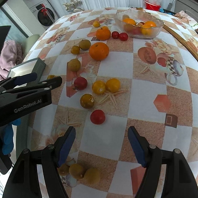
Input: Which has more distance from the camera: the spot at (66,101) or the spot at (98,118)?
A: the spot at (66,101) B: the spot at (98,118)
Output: A: the spot at (66,101)
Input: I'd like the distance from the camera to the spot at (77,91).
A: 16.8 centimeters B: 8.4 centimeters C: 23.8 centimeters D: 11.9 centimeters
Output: A: 16.8 centimeters
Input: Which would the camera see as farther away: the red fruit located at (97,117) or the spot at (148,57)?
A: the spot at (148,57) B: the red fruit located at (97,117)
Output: A: the spot at (148,57)
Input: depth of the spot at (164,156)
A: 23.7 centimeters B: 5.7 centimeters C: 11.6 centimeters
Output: B: 5.7 centimeters
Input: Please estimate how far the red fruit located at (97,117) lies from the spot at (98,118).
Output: 0.2 centimeters.
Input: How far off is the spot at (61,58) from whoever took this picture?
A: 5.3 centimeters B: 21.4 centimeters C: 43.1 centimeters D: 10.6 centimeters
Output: B: 21.4 centimeters
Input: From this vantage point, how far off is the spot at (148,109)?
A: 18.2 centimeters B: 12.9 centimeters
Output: B: 12.9 centimeters
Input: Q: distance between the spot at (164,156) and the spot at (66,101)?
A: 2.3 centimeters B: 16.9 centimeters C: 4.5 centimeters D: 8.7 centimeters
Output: B: 16.9 centimeters
